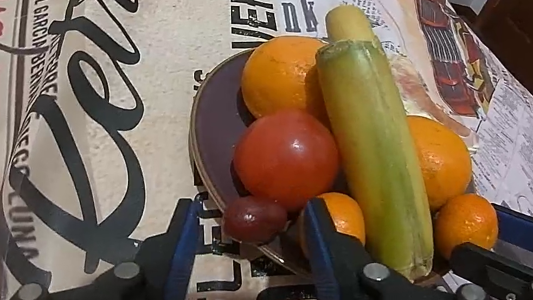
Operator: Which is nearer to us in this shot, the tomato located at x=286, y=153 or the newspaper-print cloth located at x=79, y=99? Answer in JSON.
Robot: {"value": "tomato"}
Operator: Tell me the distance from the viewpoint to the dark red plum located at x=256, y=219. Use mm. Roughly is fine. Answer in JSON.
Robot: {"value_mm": 128}
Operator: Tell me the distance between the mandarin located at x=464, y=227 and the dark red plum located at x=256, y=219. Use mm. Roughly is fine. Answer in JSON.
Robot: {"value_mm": 103}
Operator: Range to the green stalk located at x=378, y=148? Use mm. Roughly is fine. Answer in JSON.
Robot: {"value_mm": 132}
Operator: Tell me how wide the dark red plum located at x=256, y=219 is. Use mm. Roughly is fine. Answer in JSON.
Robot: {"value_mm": 26}
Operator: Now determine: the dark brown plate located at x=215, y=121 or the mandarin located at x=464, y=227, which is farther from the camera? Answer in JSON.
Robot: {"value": "dark brown plate"}
